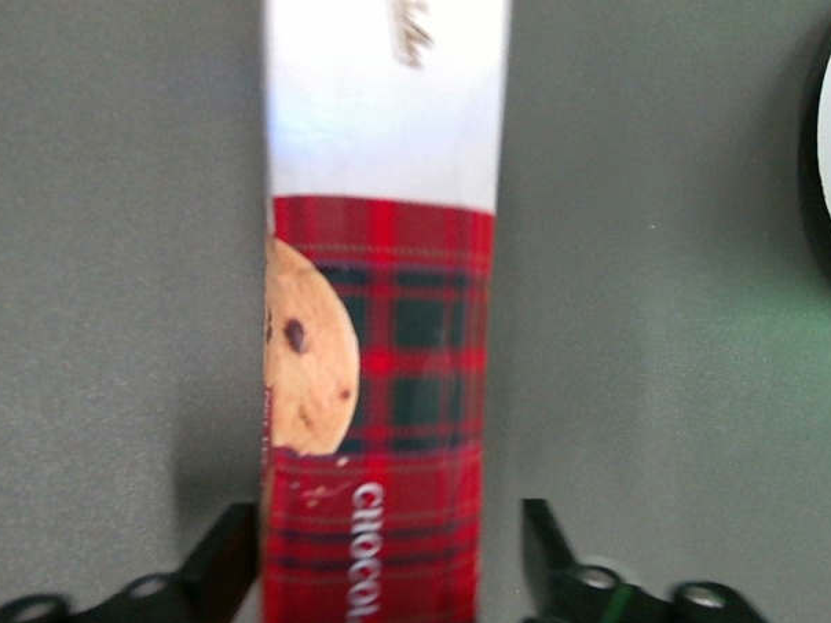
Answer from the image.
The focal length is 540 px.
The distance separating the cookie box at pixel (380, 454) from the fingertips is 0.06 m.
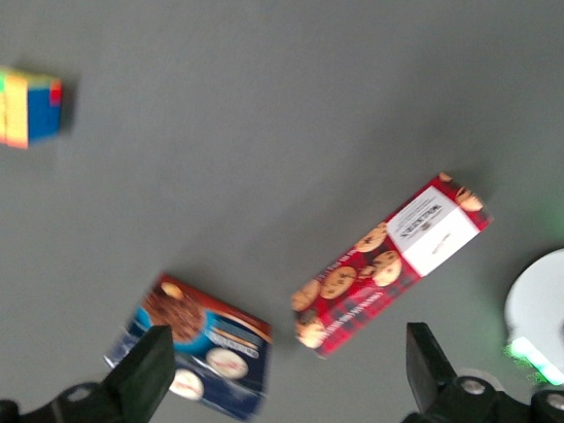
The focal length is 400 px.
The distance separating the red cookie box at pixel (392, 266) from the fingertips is 0.26 m.
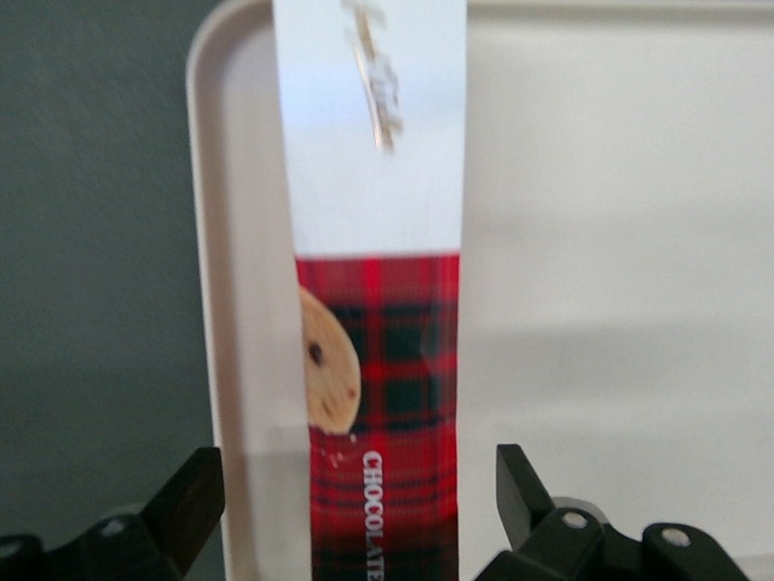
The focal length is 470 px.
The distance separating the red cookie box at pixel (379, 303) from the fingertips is 0.07 m.
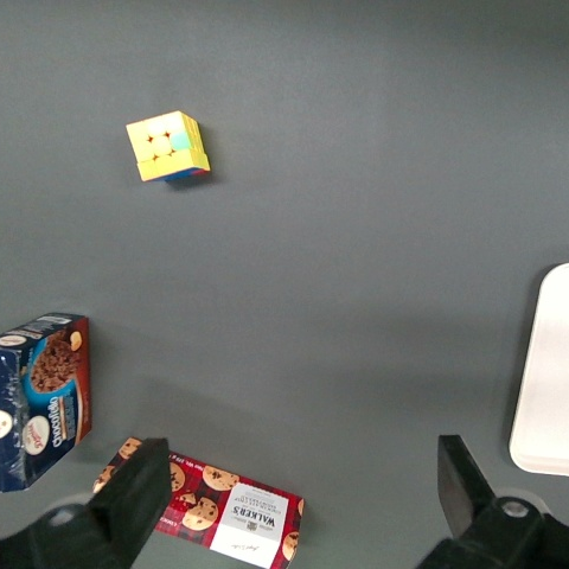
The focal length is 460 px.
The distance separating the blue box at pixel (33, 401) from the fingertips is 0.45 m.
